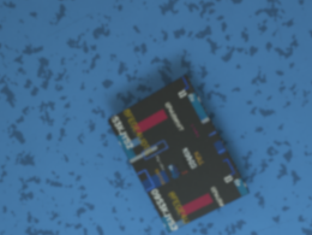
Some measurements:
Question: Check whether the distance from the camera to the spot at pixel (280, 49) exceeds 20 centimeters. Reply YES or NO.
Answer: YES

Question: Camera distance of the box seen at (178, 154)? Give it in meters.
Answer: 0.330 meters or so.

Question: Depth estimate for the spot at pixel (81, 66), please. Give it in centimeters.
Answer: Depth: 37.5 centimeters.

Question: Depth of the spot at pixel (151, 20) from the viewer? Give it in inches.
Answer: The depth is 14.2 inches.

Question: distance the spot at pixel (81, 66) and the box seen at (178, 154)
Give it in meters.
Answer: Roughly 0.145 meters in a straight line.

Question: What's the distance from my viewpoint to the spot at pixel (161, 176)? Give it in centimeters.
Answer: The spot at pixel (161, 176) sits about 33.3 centimeters away.

